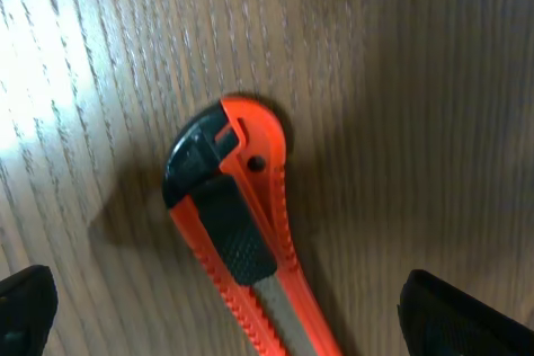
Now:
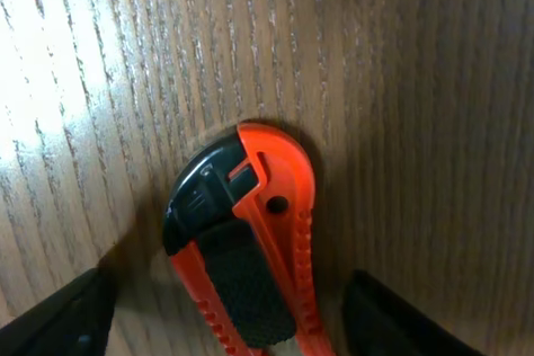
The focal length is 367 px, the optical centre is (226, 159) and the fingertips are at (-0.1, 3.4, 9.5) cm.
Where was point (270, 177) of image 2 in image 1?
[249, 138]
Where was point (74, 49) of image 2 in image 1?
[84, 39]
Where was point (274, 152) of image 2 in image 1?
[251, 118]
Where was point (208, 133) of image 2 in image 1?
[197, 106]
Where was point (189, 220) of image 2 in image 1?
[184, 177]
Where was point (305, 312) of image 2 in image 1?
[285, 253]
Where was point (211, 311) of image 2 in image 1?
[205, 255]
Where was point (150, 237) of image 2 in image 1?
[150, 194]
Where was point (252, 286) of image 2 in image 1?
[238, 232]
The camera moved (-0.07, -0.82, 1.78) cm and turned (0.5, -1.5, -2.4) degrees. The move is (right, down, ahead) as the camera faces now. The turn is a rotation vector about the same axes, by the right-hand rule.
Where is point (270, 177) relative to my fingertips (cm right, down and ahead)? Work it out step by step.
Same point in image 1: (249, 138)
Lens distortion: small
Corrected for the turn = (249, 138) rotated by (-0.5, 1.5, 2.4) degrees = (259, 142)
Disparity in y = 142 − 177 = -35 px
Pixels from centre = 142 − 159 = -17 px
Depth = (focal length × move down − pixels from centre × move ahead) / disparity = (367 × (-0.82) − (-17) × 1.78) / (-35) = (-300.94 − (-30.26)) / (-35) = -270.68 / (-35) = 7.7 cm
Right of the camera = (x − centre x) × depth / focal length = (270 − 226) × 7.7 / 367 = 0.9 cm
Down from the camera = (y − centre y) × depth / focal length = (177 − 159) × 7.7 / 367 = 0.4 cm
Offset = (right, down, depth) − fingertips = (0.9, 0.4, 7.7) − (-0.1, 3.4, 9.5) = (1.0, -3.0, -1.8) cm
Between the fingers? no
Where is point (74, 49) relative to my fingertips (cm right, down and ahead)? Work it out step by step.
Same point in image 1: (84, 39)
Lens distortion: small
Corrected for the turn = (84, 39) rotated by (-0.5, 1.5, 2.4) degrees = (100, 38)
Disparity in x = 100 − 74 = 26 px
Pixels from centre = 100 − 226 = -126 px
Depth = (focal length × move right − pixels from centre × move ahead) / disparity = (367 × (-0.07) − (-126) × 1.78) / 26 = (-25.69 − (-224.28)) / 26 = 198.59 / 26 = 7.6 cm
Right of the camera = (x − centre x) × depth / focal length = (74 − 226) × 7.6 / 367 = -3.1 cm
Down from the camera = (y − centre y) × depth / focal length = (49 − 159) × 7.6 / 367 = -2.3 cm
Offset = (right, down, depth) − fingertips = (-3.1, -2.3, 7.6) − (-0.1, 3.4, 9.5) = (-3.0, -5.7, -1.9) cm
Between the fingers? no
